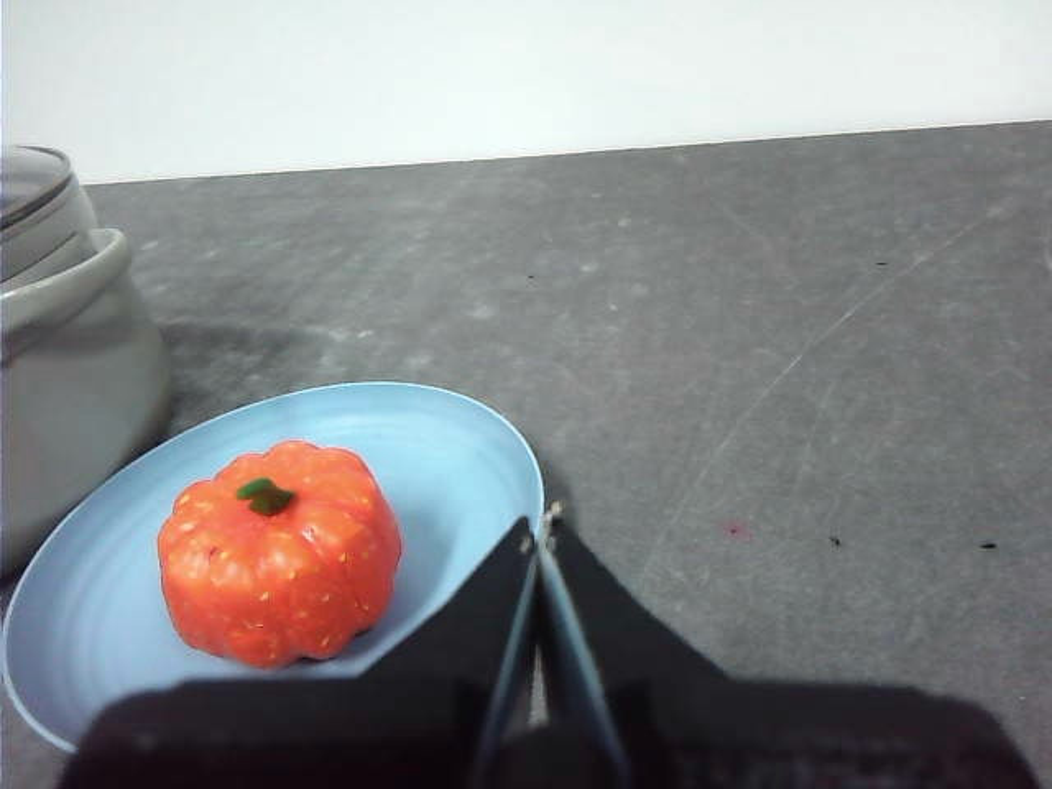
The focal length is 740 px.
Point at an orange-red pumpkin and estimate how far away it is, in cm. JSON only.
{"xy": [281, 551], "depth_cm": 23.4}
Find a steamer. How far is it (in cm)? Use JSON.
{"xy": [66, 370], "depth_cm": 29.6}
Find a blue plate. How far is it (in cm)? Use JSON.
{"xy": [446, 452], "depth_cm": 34.4}
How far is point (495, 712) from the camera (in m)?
0.081
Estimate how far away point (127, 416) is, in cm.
33.2
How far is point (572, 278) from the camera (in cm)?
49.9
